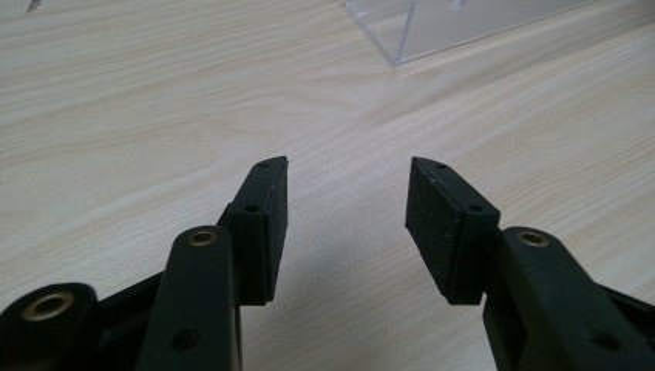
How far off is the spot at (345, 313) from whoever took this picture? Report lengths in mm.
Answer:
126
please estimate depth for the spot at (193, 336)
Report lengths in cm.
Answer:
5.0
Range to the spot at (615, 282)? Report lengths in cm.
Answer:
13.6
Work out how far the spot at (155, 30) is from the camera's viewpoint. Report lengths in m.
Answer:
0.197
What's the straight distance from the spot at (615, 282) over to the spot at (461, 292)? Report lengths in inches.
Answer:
3.9
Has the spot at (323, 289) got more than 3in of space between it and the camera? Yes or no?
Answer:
yes
